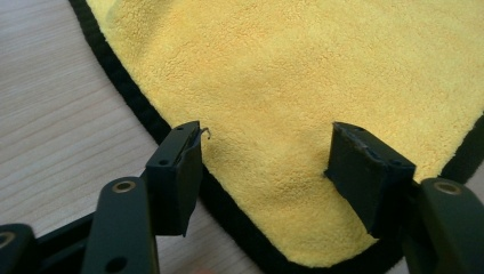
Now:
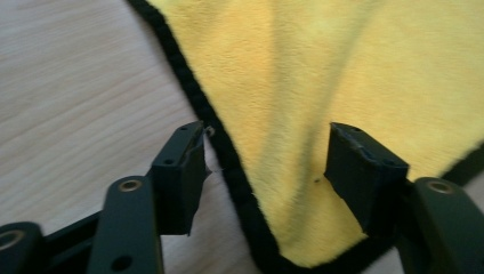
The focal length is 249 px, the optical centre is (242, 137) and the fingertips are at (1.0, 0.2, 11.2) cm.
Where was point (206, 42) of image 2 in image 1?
[148, 52]
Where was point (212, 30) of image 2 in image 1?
[154, 37]
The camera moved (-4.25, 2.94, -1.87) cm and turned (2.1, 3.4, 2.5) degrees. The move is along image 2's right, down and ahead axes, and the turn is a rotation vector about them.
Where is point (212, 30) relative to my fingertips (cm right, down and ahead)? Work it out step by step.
Same point in image 1: (154, 37)
Lens distortion: small
With the camera's turn undone = (154, 37) rotated by (-2.1, -3.4, -2.5) degrees = (134, 50)
Shift in x = 134 - 212 = -78 px
Pixels from centre = 134 - 242 = -108 px
Depth = (focal length × move right - pixels from centre × move ahead) / shift = (249 × (-4.25) - (-108) × (-1.87)) / (-78) = (-1058.25 - 201.96) / (-78) = -1260.21 / (-78) = 16.2 cm
Right of the camera = (x - centre x) × depth / focal length = (212 - 242) × 16.2 / 249 = -2.0 cm
Down from the camera = (y - centre y) × depth / focal length = (30 - 137) × 16.2 / 249 = -7.0 cm
Offset = (right, down, depth) - fingertips = (-2.0, -7.0, 16.2) - (1.0, 0.2, 11.2) = (-3.0, -7.2, 5.0) cm
Between the fingers? no
